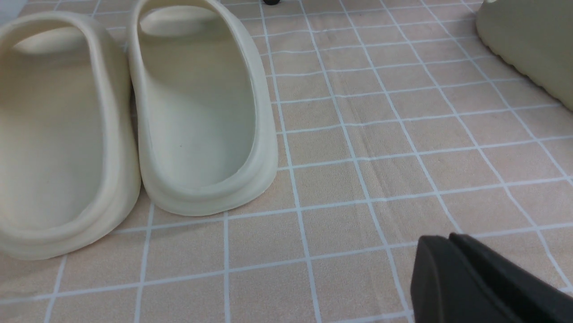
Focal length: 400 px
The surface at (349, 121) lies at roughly 33.0 cm from the camera.
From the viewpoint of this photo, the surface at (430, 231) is 25.4 cm away.
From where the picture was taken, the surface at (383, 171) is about 29.1 cm away.
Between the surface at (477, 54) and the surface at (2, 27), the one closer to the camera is the surface at (2, 27).
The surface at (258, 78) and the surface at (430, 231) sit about 16.5 cm from each other.
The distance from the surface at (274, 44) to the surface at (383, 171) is 19.8 cm.
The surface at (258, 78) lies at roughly 30.9 cm from the camera.
